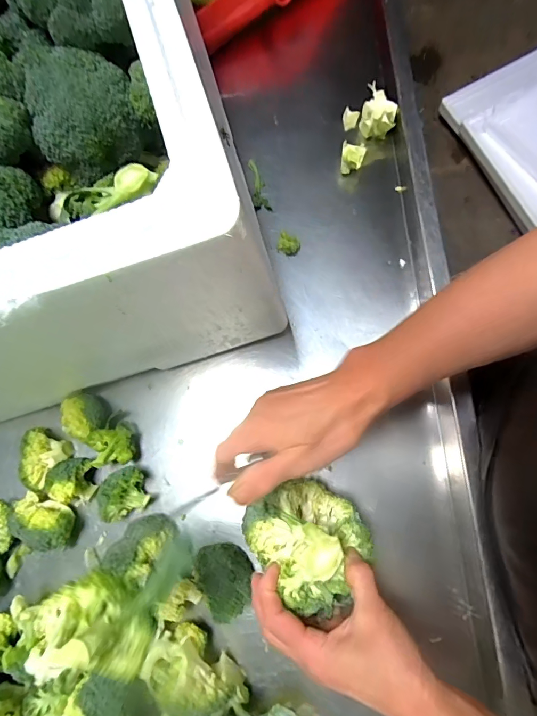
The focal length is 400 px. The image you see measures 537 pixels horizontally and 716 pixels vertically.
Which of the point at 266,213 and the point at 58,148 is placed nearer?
the point at 58,148

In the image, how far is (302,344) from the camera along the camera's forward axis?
18.77 inches

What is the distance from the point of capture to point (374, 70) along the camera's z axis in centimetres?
56.4

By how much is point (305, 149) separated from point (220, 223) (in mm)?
402

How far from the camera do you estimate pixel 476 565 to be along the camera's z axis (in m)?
0.401

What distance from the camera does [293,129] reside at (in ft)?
1.807

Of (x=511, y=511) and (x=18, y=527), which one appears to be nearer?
(x=511, y=511)

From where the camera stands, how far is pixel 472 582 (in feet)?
1.325

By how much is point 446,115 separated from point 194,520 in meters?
1.492

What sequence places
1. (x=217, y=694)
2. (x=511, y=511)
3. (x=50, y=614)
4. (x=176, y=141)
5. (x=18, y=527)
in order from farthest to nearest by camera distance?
(x=18, y=527) → (x=217, y=694) → (x=511, y=511) → (x=50, y=614) → (x=176, y=141)

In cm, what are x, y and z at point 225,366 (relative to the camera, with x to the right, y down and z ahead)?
(-5.0, 0.9, 47.0)

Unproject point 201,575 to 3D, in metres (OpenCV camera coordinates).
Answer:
(-0.065, 0.208, 0.391)

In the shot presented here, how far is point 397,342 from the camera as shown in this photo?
294mm

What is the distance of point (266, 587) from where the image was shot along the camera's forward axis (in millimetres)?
331

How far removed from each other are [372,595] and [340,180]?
1.544 feet

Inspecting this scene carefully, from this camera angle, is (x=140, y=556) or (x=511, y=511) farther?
(x=140, y=556)

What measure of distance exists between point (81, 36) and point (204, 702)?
0.589 m

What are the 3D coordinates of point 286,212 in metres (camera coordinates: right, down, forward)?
(0.023, -0.189, 0.514)

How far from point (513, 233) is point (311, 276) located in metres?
1.275

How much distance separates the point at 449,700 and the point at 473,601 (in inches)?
5.68

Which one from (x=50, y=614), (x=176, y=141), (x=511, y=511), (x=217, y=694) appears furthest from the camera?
(x=217, y=694)

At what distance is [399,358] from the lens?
0.923 ft

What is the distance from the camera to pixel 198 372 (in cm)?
47.1
